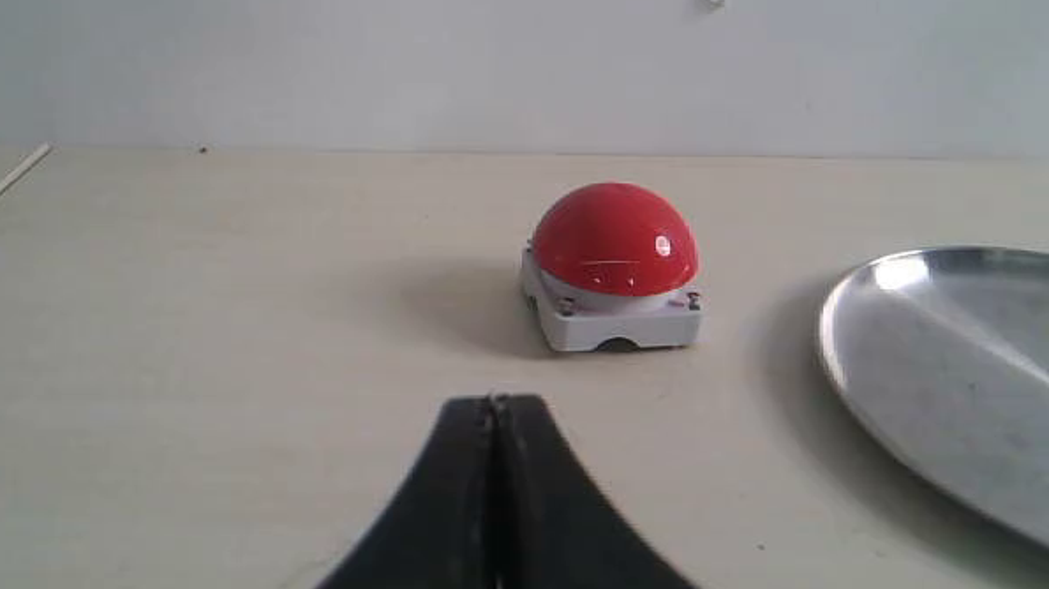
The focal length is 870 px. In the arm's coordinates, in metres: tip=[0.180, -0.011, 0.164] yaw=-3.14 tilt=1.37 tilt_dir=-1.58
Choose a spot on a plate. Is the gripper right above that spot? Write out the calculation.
Plate: pixel (952, 376)
Where the gripper would land: below the picture
Error right in the picture ≈ 0.251 m
Error up in the picture ≈ 0.261 m
Picture right, in the arm's axes = (cos(yaw), sin(yaw)) = (cos(-3.14), sin(-3.14)) = (-1.000, -0.002)
Picture up, in the arm's axes = (-sin(yaw), cos(yaw)) = (0.002, -1.000)
Move = error right * picture right + error up * picture up = 0.251 * (-1.000, -0.002) + 0.261 * (0.002, -1.000) = (-0.250, -0.262) m
New position = tip + move = (0.180, -0.011) + (-0.250, -0.262) = (-0.070, -0.273) m
Length of the move = sqrt((-0.250)^2 + (-0.262)^2) = 0.362 m
Lined up (within 0.02 m)? 0.362 >= 0.02, so no
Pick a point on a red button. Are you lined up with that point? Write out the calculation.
Red button: pixel (617, 238)
Where the gripper would land: below the picture
Error right in the picture ≈ 0.076 m
Error up in the picture ≈ 0.300 m
Picture right, in the arm's axes = (cos(yaw), sin(yaw)) = (cos(-3.14), sin(-3.14)) = (-1.000, -0.002)
Picture up, in the arm's axes = (-sin(yaw), cos(yaw)) = (0.002, -1.000)
Move = error right * picture right + error up * picture up = 0.076 * (-1.000, -0.002) + 0.300 * (0.002, -1.000) = (-0.075, -0.300) m
New position = tip + move = (0.180, -0.011) + (-0.075, -0.300) = (0.105, -0.311) m
Length of the move = sqrt((-0.075)^2 + (-0.300)^2) = 0.309 m
Lined up (within 0.02 m)? 0.309 >= 0.02, so no
